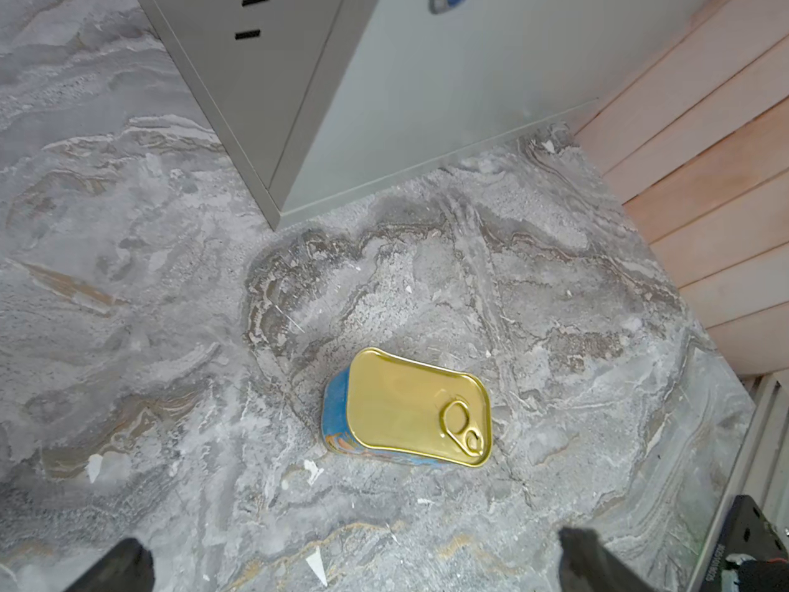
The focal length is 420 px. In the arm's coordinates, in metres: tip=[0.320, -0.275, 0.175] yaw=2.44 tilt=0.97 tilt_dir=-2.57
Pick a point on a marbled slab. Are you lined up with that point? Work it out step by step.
Marbled slab: at (42, 298)
Spot straight below the gripper: (229, 543)
Offset right in the picture ≈ -0.114 m
Offset up in the picture ≈ 0.115 m
Picture right, in the arm's axes = (cos(yaw), sin(yaw)) = (cos(2.44), sin(2.44)) = (-0.764, 0.645)
Picture up, in the arm's axes = (-sin(yaw), cos(yaw)) = (-0.645, -0.764)
Move = offset right · picture right + offset up · picture up = -0.114 · (-0.764, 0.645) + 0.115 · (-0.645, -0.764) = (0.013, -0.161) m
Target = tip + move = (0.320, -0.275) + (0.013, -0.161) = (0.333, -0.436) m
Distance to move = √(0.013² + (-0.161)²) = 0.162 m
Lined up (within 0.02 m)? 0.162 ≥ 0.02, so no
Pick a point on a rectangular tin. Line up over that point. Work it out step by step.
Rectangular tin: at (403, 409)
Spot straight below the gripper: (229, 543)
Offset right in the picture ≈ 0.086 m
Offset up in the picture ≈ 0.064 m
Picture right, in the arm's axes = (cos(yaw), sin(yaw)) = (cos(2.44), sin(2.44)) = (-0.764, 0.645)
Picture up, in the arm's axes = (-sin(yaw), cos(yaw)) = (-0.645, -0.764)
Move = offset right · picture right + offset up · picture up = 0.086 · (-0.764, 0.645) + 0.064 · (-0.645, -0.764) = (-0.107, 0.007) m
Target = tip + move = (0.320, -0.275) + (-0.107, 0.007) = (0.213, -0.268) m
Distance to move = √((-0.107)² + 0.007²) = 0.107 m
Lined up already (within 0.02 m)? 0.107 ≥ 0.02, so no
